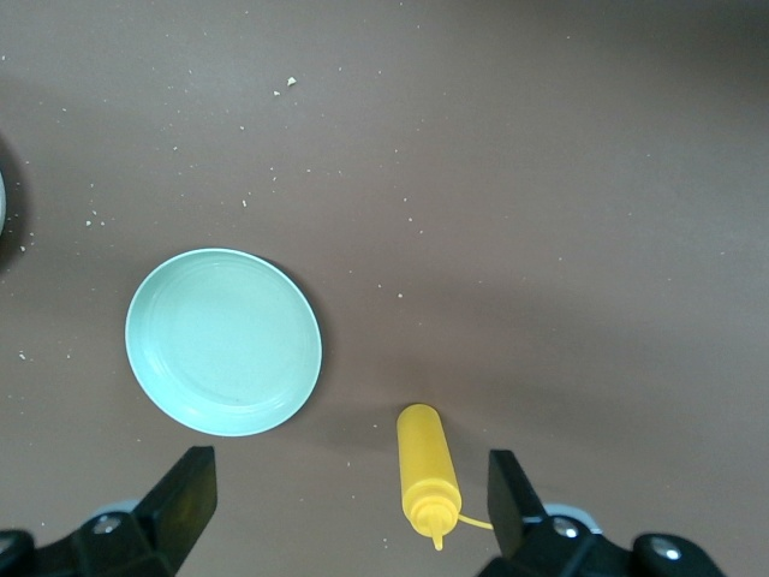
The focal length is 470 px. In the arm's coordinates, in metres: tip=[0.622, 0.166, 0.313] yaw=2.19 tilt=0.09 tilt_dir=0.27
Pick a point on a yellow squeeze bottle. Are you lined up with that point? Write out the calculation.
Yellow squeeze bottle: pixel (428, 480)
Going straight down, the gripper lands at: (383, 288)
Gap right in the picture ≈ 0.039 m
Gap up in the picture ≈ -0.131 m
Picture right, in the arm's axes = (cos(yaw), sin(yaw)) = (cos(2.19), sin(2.19)) = (-0.580, 0.814)
Picture up, in the arm's axes = (-sin(yaw), cos(yaw)) = (-0.814, -0.580)
Move = gap right × picture right + gap up × picture up = 0.039 × (-0.580, 0.814) + (-0.131) × (-0.814, -0.580) = (0.084, 0.108) m
Goal = tip + move = (0.622, 0.166) + (0.084, 0.108) = (0.706, 0.274) m
Distance to move = √(0.084² + 0.108²) = 0.137 m
Lined up (within 0.02 m)? 0.137 ≥ 0.02, so no
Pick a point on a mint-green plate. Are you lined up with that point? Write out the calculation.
Mint-green plate: pixel (222, 335)
Going straight down, the gripper lands at: (383, 288)
Gap right in the picture ≈ -0.167 m
Gap up in the picture ≈ -0.049 m
Picture right, in the arm's axes = (cos(yaw), sin(yaw)) = (cos(2.19), sin(2.19)) = (-0.580, 0.814)
Picture up, in the arm's axes = (-sin(yaw), cos(yaw)) = (-0.814, -0.580)
Move = gap right × picture right + gap up × picture up = -0.167 × (-0.580, 0.814) + (-0.049) × (-0.814, -0.580) = (0.137, -0.108) m
Goal = tip + move = (0.622, 0.166) + (0.137, -0.108) = (0.759, 0.058) m
Distance to move = √(0.137² + (-0.108)²) = 0.174 m
Lined up (within 0.02 m)? 0.174 ≥ 0.02, so no
